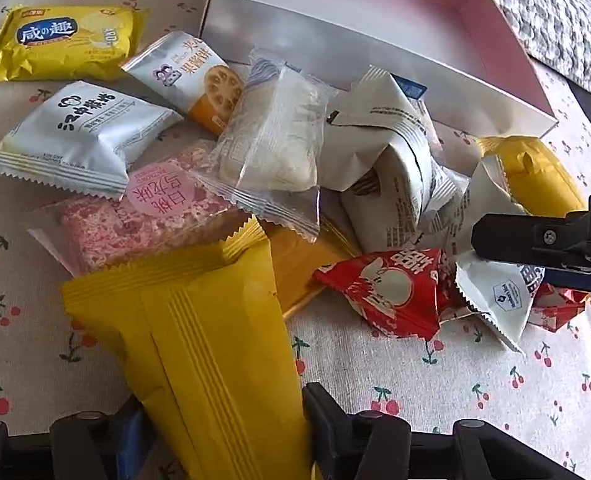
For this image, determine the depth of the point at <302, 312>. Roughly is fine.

19 cm

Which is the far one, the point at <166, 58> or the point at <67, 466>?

the point at <166, 58>

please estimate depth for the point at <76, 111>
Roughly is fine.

18 cm

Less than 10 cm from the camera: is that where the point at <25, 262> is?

no

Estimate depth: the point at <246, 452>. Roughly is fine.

11 cm

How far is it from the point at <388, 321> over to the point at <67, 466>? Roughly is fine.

13 cm

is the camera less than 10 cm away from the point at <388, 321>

no

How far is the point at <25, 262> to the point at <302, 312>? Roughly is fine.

12 cm

